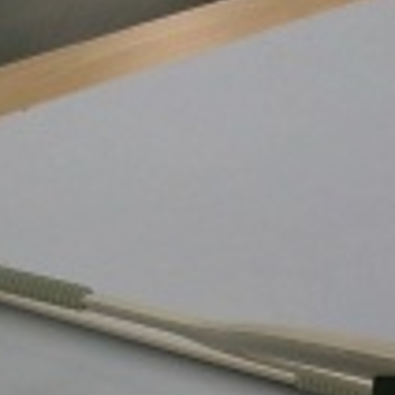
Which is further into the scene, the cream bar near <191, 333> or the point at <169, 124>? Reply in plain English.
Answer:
Looks like the point at <169, 124>.
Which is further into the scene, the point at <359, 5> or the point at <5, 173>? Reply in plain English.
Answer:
Looks like the point at <359, 5>.
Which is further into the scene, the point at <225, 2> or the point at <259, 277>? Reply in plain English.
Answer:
Looks like the point at <225, 2>.
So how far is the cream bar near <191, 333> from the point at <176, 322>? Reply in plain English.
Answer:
0.7 cm or so.
